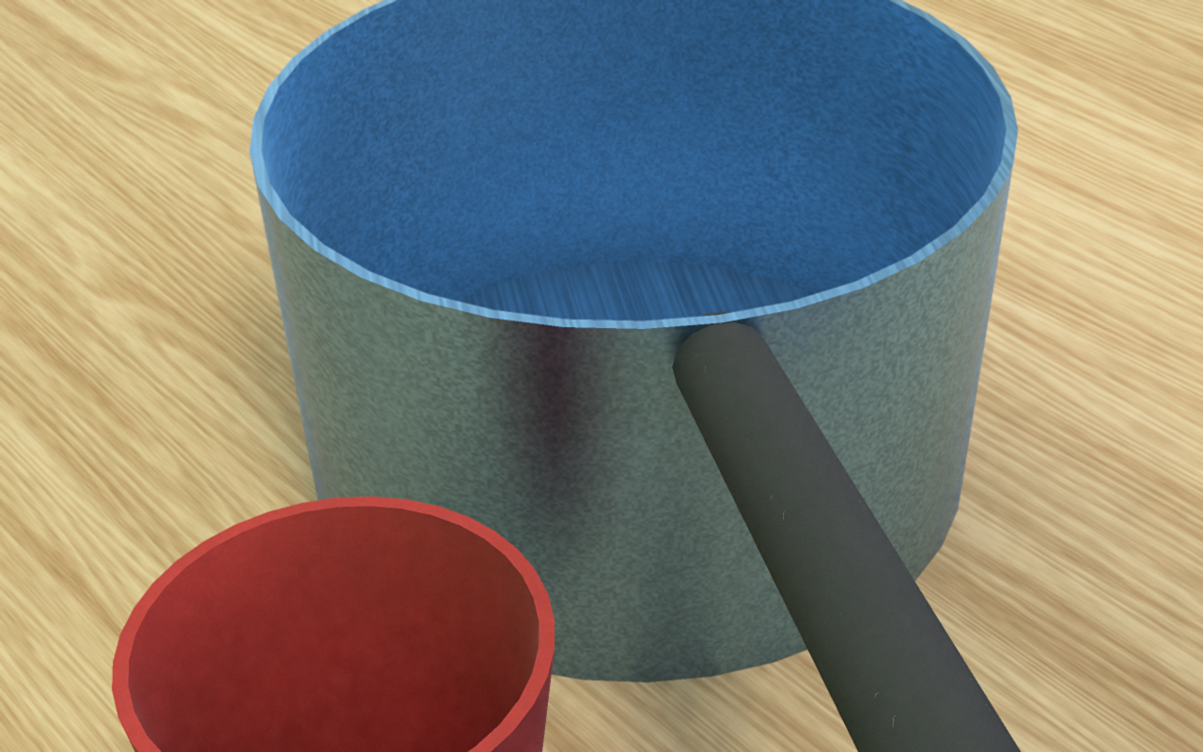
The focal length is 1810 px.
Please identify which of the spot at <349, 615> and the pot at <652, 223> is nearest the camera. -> the spot at <349, 615>
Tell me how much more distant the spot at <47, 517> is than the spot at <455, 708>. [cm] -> about 13.2 centimetres
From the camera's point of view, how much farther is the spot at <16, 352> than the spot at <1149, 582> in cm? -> about 9.9 centimetres
